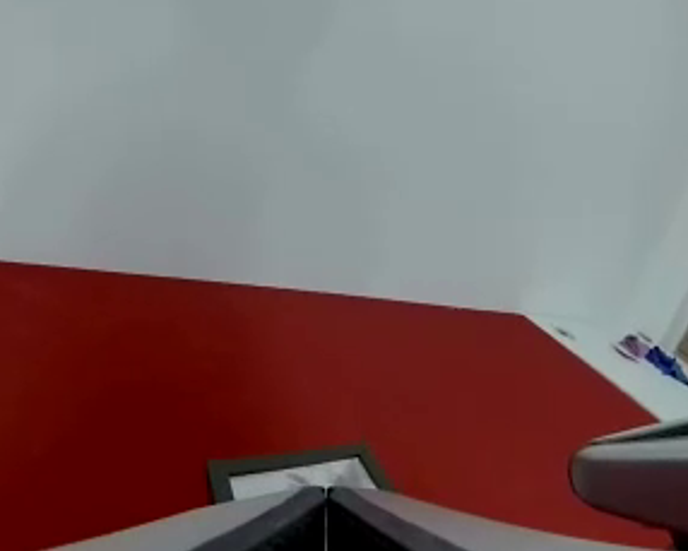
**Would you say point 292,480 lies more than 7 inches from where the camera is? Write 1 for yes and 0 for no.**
1

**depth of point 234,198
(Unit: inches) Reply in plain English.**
Its depth is about 21.6 inches.

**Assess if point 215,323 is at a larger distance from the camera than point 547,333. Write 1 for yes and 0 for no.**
0

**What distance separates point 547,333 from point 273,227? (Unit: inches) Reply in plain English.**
Approximately 27.3 inches.

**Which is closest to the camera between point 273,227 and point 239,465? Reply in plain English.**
The closer one is point 239,465.

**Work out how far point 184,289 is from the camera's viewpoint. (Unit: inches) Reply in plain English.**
The depth is 20.5 inches.

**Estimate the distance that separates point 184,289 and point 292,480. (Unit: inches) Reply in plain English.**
I'd say 14.2 inches.

